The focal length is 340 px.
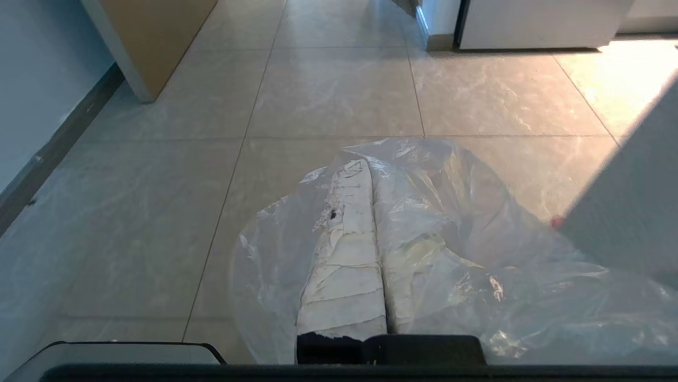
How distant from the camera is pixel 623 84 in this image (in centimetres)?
128.5

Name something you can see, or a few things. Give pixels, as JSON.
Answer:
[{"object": "trash bag", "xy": [466, 254]}]

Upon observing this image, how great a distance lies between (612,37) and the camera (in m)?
1.39

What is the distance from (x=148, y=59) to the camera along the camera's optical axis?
126.2cm

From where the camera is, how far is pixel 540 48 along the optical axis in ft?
4.73

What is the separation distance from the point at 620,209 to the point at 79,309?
1031 millimetres

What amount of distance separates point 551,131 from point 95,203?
1451mm

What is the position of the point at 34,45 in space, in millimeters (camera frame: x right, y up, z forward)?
(-934, 449, 1033)

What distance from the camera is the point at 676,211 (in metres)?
0.29

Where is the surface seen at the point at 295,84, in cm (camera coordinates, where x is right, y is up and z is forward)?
(-17.3, 43.3, 135.8)

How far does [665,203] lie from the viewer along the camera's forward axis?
1.000ft

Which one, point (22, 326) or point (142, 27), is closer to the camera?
point (22, 326)

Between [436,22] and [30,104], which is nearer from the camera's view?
[30,104]

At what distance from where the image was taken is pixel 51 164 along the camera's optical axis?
107.7 cm

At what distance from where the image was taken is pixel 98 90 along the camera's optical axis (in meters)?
1.28

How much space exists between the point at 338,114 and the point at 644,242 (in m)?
1.00

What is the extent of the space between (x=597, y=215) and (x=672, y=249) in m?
0.10
